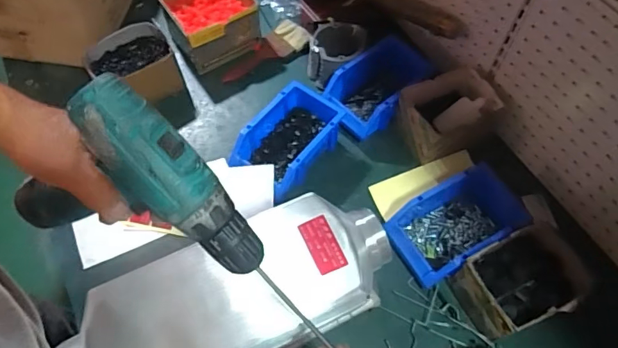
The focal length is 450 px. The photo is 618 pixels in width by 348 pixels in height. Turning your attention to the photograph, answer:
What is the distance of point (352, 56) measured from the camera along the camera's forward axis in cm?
80.9

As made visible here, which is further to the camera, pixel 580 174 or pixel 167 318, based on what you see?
pixel 580 174

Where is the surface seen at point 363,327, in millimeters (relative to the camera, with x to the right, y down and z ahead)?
(79, 222, 658)

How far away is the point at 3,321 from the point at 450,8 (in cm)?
75.6

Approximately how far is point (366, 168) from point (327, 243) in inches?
11.98

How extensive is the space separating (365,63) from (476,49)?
0.200 meters

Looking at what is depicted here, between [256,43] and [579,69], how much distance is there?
571 mm

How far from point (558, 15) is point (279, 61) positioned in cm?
48.9

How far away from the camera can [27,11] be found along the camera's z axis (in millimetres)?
777

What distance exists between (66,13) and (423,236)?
698 millimetres

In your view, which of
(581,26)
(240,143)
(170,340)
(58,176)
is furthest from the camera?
(240,143)

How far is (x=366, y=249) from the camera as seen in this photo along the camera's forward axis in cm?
55.1

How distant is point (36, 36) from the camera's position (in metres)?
0.835

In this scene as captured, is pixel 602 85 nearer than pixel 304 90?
Yes

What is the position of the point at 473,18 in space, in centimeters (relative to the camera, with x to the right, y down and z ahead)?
(27.0, -25.4, 74.6)

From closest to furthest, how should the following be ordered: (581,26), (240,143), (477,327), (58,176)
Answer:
1. (58,176)
2. (581,26)
3. (477,327)
4. (240,143)

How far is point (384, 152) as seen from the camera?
798mm

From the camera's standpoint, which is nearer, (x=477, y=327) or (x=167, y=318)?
(x=167, y=318)

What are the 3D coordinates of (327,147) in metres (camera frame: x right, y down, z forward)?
(0.032, -0.046, 0.790)

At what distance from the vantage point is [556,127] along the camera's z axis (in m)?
0.687

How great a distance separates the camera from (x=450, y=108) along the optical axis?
2.496 feet

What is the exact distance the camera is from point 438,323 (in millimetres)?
657

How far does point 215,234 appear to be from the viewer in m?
0.349
